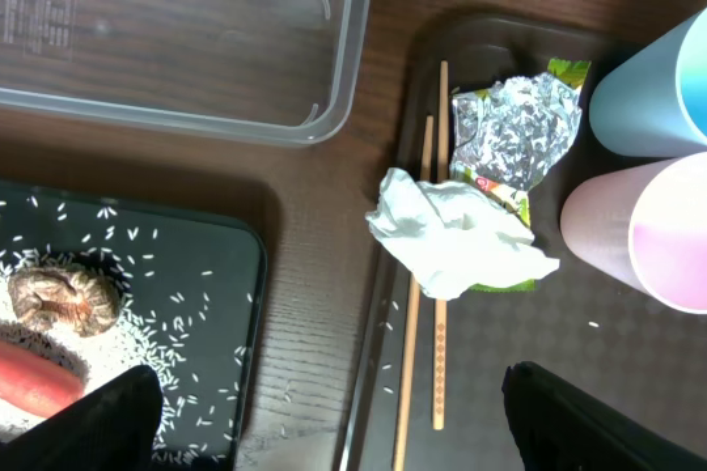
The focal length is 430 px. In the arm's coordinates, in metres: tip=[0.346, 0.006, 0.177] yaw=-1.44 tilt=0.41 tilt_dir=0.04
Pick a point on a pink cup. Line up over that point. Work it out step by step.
Pink cup: at (655, 217)
Spot straight below the gripper: (321, 274)
Gap right in the image ≈ 0.189 m
Gap up in the image ≈ 0.040 m
Image right, in the arm's axes = (cos(yaw), sin(yaw)) = (cos(-1.44), sin(-1.44)) = (0.130, -0.991)
Image up, in the arm's axes = (-sin(yaw), cos(yaw)) = (0.991, 0.130)
Move = gap right × image right + gap up × image up = 0.189 × (0.130, -0.991) + 0.040 × (0.991, 0.130) = (0.064, -0.182) m
Goal = tip + move = (0.346, 0.006) + (0.064, -0.182) = (0.410, -0.176) m
Length of the move = √(0.064² + (-0.182)²) = 0.193 m
Lined up before the move (within 0.02 m)? 0.193 ≥ 0.02, so no
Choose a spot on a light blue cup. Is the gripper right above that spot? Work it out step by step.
Light blue cup: at (669, 102)
Spot straight below the gripper: (321, 274)
Gap right in the image ≈ 0.162 m
Gap up in the image ≈ 0.094 m
Image right, in the arm's axes = (cos(yaw), sin(yaw)) = (cos(-1.44), sin(-1.44)) = (0.130, -0.991)
Image up, in the arm's axes = (-sin(yaw), cos(yaw)) = (0.991, 0.130)
Move = gap right × image right + gap up × image up = 0.162 × (0.130, -0.991) + 0.094 × (0.991, 0.130) = (0.114, -0.148) m
Goal = tip + move = (0.346, 0.006) + (0.114, -0.148) = (0.460, -0.142) m
Length of the move = √(0.114² + (-0.148)²) = 0.187 m
Lined up (within 0.02 m)? 0.187 ≥ 0.02, so no
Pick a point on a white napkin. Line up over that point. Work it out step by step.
White napkin: at (460, 242)
Spot straight below the gripper: (321, 274)
Gap right in the image ≈ 0.080 m
Gap up in the image ≈ 0.024 m
Image right, in the arm's axes = (cos(yaw), sin(yaw)) = (cos(-1.44), sin(-1.44)) = (0.130, -0.991)
Image up, in the arm's axes = (-sin(yaw), cos(yaw)) = (0.991, 0.130)
Move = gap right × image right + gap up × image up = 0.080 × (0.130, -0.991) + 0.024 × (0.991, 0.130) = (0.034, -0.076) m
Goal = tip + move = (0.346, 0.006) + (0.034, -0.076) = (0.380, -0.070) m
Length of the move = √(0.034² + (-0.076)²) = 0.083 m
Lined up before the move (within 0.02 m)? 0.083 ≥ 0.02, so no
